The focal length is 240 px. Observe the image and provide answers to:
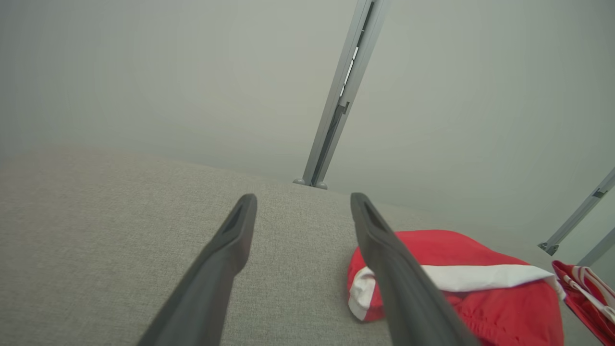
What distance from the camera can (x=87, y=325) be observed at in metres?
0.16

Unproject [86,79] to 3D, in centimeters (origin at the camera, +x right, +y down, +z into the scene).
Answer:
(-54.6, -21.9, 57.2)

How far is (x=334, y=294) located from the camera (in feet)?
0.79

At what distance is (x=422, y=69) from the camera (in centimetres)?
64.0

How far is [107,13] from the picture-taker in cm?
51.6

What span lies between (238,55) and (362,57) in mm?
312

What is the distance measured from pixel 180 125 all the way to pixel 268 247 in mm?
521

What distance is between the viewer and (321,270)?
0.864ft

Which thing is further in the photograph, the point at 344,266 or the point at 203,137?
the point at 203,137

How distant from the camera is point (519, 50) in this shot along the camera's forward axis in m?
0.63

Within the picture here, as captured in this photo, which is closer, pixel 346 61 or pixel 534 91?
pixel 346 61

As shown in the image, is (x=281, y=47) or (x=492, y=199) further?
(x=492, y=199)

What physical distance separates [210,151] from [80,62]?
36.7 centimetres

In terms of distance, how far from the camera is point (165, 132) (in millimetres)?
650

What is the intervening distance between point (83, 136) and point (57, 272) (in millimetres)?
629

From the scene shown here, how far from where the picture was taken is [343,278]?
263 mm

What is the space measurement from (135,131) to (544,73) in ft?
3.82

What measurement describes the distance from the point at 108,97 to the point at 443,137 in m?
0.94

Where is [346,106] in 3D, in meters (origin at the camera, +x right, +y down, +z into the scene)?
(0.112, -0.169, 0.671)

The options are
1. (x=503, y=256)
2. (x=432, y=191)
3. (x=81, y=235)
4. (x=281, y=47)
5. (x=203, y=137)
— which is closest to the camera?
(x=81, y=235)

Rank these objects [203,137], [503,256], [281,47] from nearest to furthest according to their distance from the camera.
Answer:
[503,256] → [281,47] → [203,137]

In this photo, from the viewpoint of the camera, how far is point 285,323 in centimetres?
20.2

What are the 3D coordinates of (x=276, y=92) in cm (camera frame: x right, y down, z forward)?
(-7.7, -19.6, 63.1)
